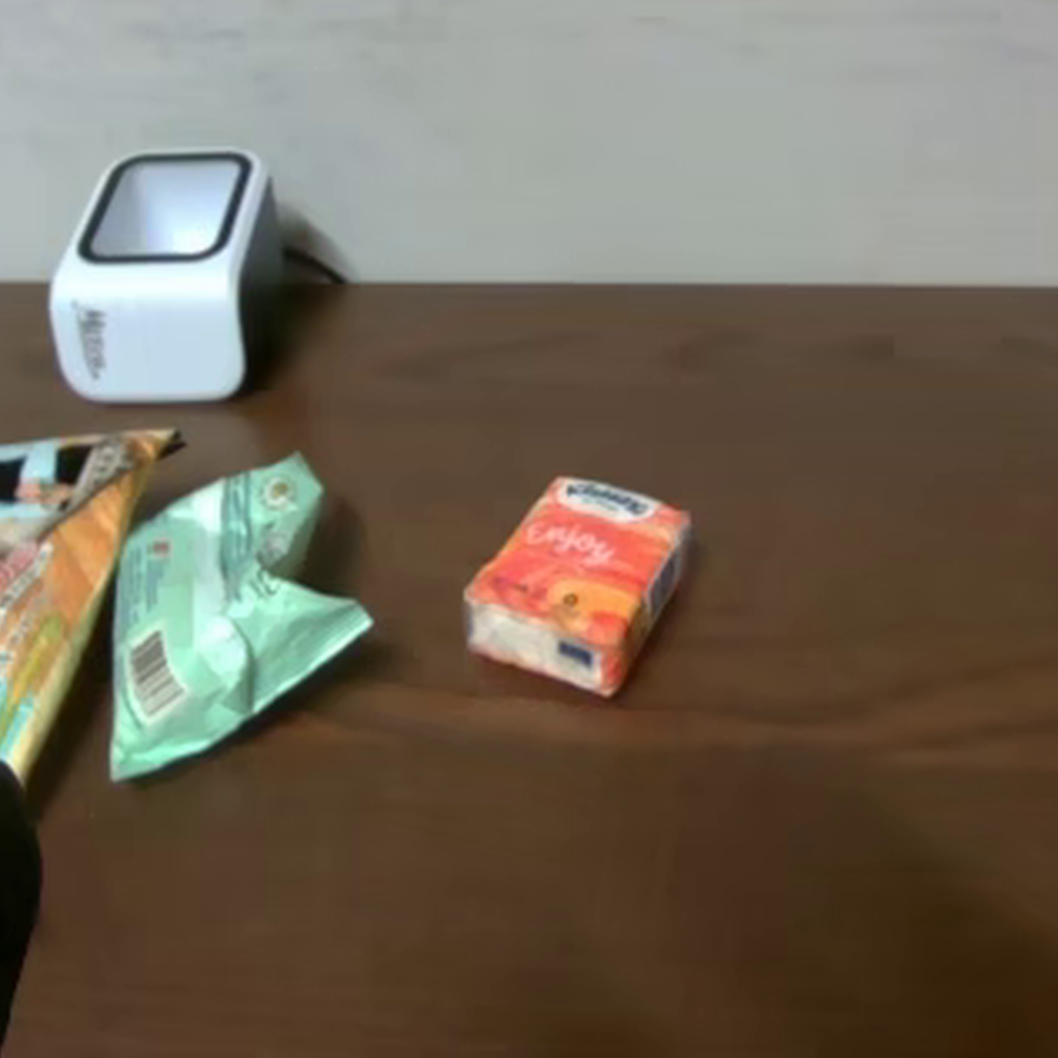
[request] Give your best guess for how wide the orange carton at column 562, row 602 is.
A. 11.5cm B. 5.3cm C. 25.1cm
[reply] B. 5.3cm
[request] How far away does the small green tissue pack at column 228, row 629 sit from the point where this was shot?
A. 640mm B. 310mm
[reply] B. 310mm
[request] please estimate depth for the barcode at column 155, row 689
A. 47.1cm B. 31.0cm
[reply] B. 31.0cm
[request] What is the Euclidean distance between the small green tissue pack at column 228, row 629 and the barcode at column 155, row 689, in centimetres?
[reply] 2.7cm
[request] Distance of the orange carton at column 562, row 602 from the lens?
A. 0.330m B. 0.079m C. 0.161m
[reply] A. 0.330m
